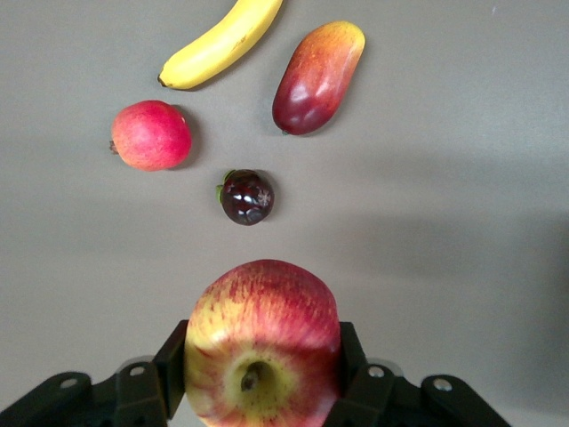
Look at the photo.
In a horizontally flipped copy of this photo, which side would the pink fruit located at 150,134 be on compared with the dark fruit located at 246,197, right or left?
right

From this camera angle, which side of the pink fruit located at 150,134 should you search to find the mango located at 318,76: right or left?
right

If pixel rows were numbered from the bottom of the photo upward, which of the apple located at 263,354 or the dark fruit located at 246,197 would sit on a higher-numbered row?
the dark fruit

A point one quarter of the way from the banana located at 222,43 toward the mango located at 318,76 lies on which side of the banana located at 222,43, right or left?
right

Compared with the apple located at 263,354, does the pink fruit located at 150,134 need the focus ring turned more toward minimum focus?
no

